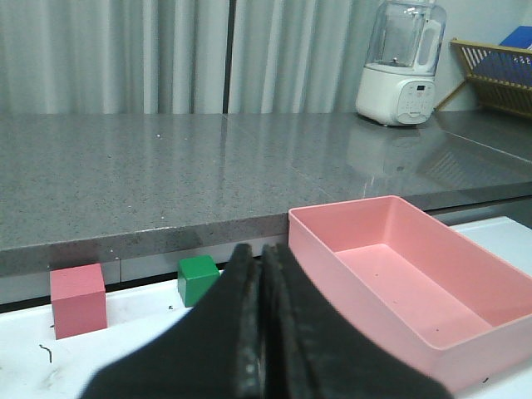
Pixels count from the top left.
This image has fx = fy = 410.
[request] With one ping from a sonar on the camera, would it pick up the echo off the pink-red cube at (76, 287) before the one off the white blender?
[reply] yes
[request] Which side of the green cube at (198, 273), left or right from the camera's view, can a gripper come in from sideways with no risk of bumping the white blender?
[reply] left
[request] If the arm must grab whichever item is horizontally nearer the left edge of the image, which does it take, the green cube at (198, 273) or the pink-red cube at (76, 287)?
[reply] the pink-red cube
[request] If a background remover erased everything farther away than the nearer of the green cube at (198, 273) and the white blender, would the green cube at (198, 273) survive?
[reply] yes
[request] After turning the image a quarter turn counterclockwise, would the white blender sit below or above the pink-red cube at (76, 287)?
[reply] above
